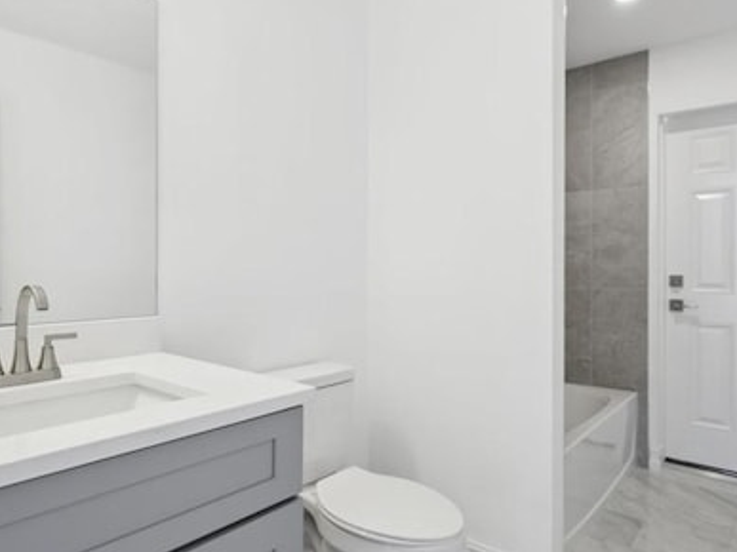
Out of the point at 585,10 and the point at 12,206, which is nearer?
the point at 12,206

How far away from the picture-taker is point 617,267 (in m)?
3.25

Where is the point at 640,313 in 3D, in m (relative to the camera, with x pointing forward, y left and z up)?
(3.18, -1.55, -0.21)

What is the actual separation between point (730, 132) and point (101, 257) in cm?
317

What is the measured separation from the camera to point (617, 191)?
3241mm

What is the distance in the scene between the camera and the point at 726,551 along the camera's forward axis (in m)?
2.23

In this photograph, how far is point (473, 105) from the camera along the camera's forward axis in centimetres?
202

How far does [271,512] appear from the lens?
1.07 meters

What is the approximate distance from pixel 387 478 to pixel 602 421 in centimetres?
136

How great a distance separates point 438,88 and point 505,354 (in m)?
1.05

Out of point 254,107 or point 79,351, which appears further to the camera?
point 254,107

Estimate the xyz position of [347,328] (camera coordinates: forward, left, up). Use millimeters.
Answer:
(2280, 91, -220)

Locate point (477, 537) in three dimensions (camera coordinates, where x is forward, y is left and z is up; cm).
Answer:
(201, -39, -96)

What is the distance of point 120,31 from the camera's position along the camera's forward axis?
1.52 m

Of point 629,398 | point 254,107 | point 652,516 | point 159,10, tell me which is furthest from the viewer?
point 629,398

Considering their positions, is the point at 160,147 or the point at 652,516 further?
the point at 652,516

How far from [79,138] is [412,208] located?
1241 mm

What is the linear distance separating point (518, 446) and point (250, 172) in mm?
1333

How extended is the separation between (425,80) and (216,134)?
884mm

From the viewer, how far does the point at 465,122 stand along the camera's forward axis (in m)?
2.04

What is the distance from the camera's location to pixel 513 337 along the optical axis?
1926 mm

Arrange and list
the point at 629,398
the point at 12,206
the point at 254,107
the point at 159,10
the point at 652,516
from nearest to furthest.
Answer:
the point at 12,206 → the point at 159,10 → the point at 254,107 → the point at 652,516 → the point at 629,398

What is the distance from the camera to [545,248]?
72.3 inches
